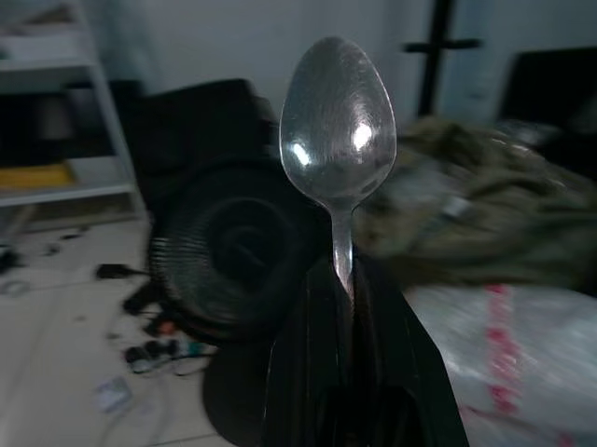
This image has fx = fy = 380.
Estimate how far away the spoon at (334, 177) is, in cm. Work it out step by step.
Real size ≈ 3.2 cm
Endpoints: (287, 177), (385, 177)
Apparent size = 385 − 287 = 98 px
Depth = focal length × real size / apparent size = 380 × 3.2 / 98 = 12.4 cm
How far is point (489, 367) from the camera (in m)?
0.623
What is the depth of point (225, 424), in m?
0.819
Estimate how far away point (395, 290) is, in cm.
8.4
